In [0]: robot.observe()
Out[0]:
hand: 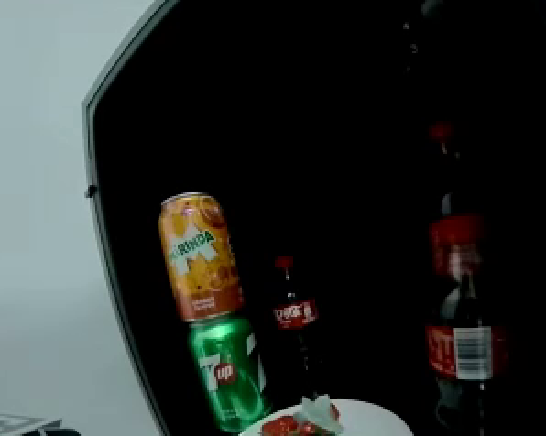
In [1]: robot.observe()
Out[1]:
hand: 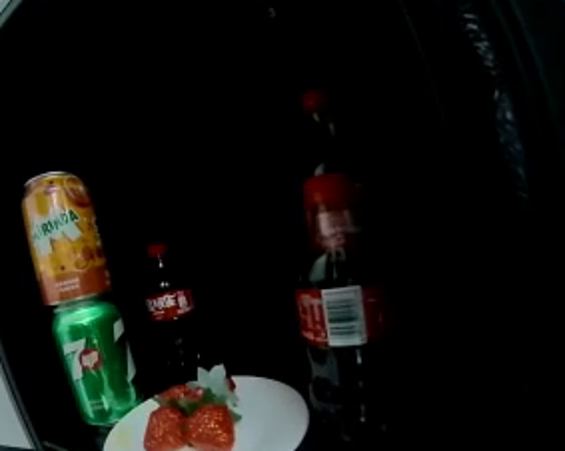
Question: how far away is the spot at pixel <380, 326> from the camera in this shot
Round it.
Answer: Roughly 6 inches

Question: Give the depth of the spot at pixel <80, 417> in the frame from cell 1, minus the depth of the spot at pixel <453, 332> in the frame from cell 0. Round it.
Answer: 3 inches

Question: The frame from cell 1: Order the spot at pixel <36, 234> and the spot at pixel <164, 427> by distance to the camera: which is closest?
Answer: The spot at pixel <164, 427>

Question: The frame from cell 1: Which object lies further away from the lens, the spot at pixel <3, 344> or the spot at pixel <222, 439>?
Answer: The spot at pixel <3, 344>

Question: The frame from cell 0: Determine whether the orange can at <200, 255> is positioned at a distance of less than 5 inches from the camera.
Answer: No

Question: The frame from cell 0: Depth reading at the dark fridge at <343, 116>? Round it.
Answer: Roughly 11 inches

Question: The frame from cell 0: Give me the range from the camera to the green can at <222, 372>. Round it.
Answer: Roughly 9 inches

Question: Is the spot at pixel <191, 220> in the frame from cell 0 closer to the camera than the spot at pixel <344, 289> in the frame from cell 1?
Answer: No

